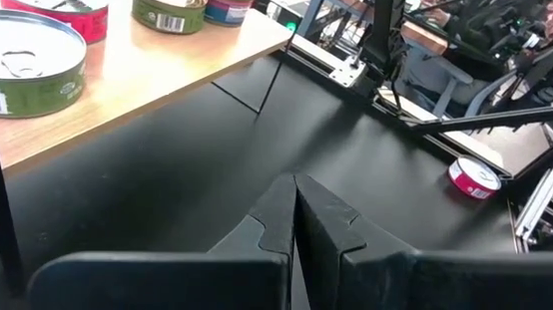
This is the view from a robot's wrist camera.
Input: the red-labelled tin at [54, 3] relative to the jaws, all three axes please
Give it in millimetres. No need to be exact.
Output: left: 193 millimetres, then up: 67 millimetres, then forward: 198 millimetres
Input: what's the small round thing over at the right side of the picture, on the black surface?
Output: it's a short tin with a red label.
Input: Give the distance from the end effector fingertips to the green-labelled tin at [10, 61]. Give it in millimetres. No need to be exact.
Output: approximately 202 millimetres
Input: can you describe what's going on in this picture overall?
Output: a black two-fingered gripper is reaching in over a dark flat surface, with a light wooden board at the upper left holding several tins. another tin sits by itself on the dark surface to the right. the background has a cluttered mix of frames, cables and what looks like a chair.
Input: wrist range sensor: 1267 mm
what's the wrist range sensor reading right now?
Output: 1267 mm
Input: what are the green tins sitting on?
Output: they're sitting on a light wooden surface.
